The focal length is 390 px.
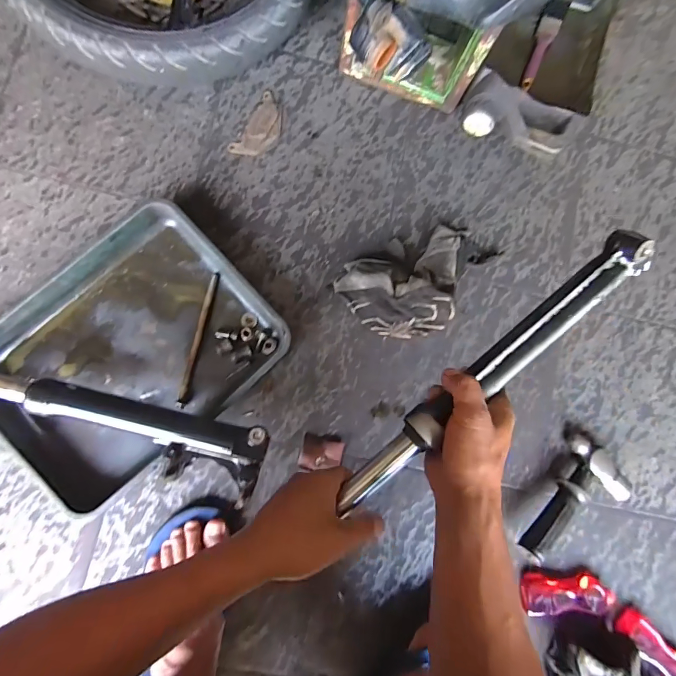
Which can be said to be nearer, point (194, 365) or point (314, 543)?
point (314, 543)

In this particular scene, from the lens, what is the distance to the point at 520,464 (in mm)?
577

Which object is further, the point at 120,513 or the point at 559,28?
the point at 559,28

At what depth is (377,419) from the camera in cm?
56.6

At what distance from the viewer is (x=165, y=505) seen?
0.521 meters

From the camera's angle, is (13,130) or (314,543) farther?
(13,130)

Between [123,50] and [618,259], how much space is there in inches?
25.07

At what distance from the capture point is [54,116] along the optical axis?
1.846 ft

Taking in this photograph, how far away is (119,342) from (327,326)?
0.961 feet

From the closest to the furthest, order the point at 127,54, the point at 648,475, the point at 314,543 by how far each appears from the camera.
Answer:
the point at 314,543 → the point at 127,54 → the point at 648,475

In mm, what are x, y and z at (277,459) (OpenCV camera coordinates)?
(-86, 172, 548)

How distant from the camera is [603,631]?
56.5cm

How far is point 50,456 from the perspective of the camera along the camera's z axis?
48.9 centimetres

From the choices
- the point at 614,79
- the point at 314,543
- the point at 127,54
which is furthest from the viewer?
the point at 614,79

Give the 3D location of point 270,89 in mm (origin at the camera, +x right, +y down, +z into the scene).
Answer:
(-105, -388, 603)

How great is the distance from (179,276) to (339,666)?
1.911ft

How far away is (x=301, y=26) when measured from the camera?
0.621m

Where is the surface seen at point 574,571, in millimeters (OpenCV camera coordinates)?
(346, 343, 566)

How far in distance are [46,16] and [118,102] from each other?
4.37 inches

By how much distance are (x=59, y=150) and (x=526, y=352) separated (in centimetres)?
67.5

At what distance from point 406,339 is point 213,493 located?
1.143 ft

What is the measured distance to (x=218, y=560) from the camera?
0.295 meters

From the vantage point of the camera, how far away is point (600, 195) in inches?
25.20
